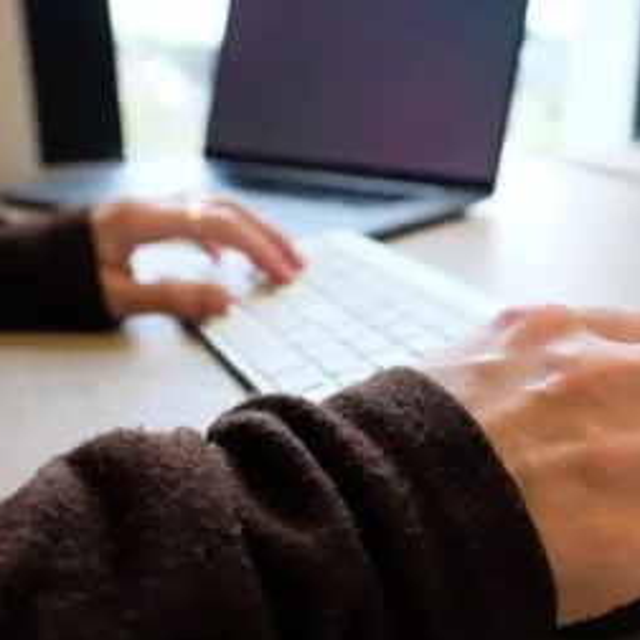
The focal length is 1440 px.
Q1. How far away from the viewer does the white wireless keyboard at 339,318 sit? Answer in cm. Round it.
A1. 73 centimetres.

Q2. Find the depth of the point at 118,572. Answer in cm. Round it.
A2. 43 centimetres.

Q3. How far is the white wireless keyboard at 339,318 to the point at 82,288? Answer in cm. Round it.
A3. 14 centimetres.

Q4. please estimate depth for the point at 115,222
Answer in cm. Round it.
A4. 80 centimetres.

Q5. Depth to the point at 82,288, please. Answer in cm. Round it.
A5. 75 centimetres.

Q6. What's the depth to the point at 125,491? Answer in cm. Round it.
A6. 45 centimetres.

